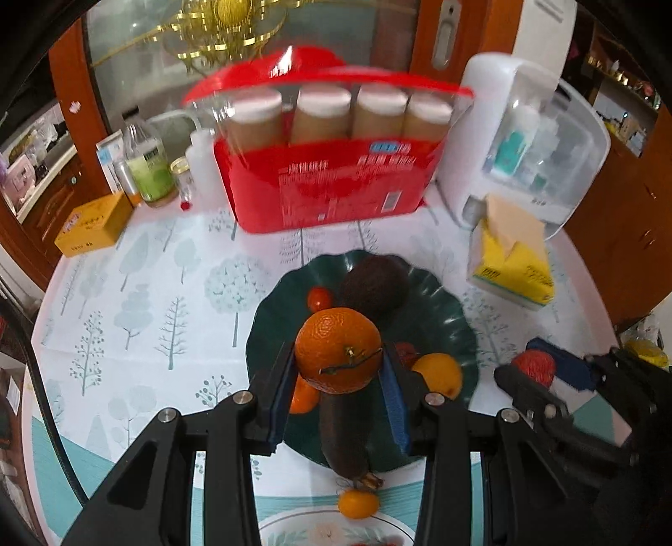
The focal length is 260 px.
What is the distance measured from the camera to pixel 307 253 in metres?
0.335

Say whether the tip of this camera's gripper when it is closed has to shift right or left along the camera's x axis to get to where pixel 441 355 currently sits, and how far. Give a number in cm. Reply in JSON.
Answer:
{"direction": "right", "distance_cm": 9.9}

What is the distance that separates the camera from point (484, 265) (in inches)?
11.34

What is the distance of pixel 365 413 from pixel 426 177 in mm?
305

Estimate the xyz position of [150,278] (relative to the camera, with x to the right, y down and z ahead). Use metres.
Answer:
(-0.262, -0.009, 0.301)

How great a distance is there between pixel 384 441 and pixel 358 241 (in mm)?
252

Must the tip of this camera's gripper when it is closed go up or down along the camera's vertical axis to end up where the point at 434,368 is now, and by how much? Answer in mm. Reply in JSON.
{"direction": "down", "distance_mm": 40}

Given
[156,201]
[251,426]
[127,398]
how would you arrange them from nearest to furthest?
[251,426]
[127,398]
[156,201]

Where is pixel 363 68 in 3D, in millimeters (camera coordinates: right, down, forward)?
(30, -225, 198)

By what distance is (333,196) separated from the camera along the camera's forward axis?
309 mm

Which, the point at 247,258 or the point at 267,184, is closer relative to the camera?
the point at 267,184

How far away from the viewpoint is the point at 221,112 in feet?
0.617

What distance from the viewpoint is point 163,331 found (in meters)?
0.262

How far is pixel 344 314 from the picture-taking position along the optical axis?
10.9cm

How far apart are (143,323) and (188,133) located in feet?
0.995

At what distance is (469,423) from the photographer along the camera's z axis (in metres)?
0.067

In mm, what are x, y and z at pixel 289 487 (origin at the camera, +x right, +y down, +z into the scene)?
(-43, 192, 186)

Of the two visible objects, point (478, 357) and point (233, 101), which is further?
point (478, 357)

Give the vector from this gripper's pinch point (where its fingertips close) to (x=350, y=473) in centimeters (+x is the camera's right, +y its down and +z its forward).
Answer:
(1.3, 11.6, 3.6)

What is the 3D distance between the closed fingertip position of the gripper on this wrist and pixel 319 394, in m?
0.101

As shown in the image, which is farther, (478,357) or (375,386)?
(478,357)

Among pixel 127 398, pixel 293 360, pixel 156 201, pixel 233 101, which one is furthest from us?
pixel 156 201

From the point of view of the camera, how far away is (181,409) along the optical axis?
0.216 meters

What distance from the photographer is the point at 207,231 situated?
35.1 centimetres

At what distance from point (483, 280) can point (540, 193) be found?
6.95 inches

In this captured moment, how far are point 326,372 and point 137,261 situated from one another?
37.9 centimetres

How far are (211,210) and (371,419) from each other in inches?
14.84
